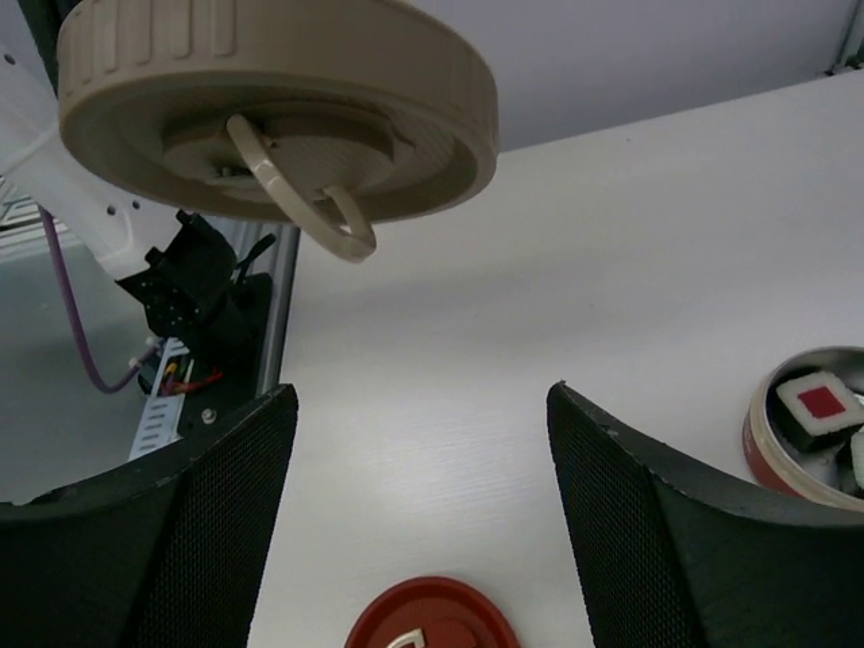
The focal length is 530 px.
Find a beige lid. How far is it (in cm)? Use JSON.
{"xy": [365, 97], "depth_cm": 10.9}
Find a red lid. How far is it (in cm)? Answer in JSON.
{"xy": [434, 610], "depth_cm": 33.8}
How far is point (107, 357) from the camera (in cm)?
58.3
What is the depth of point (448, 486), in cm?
40.2
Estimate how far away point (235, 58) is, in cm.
9.9
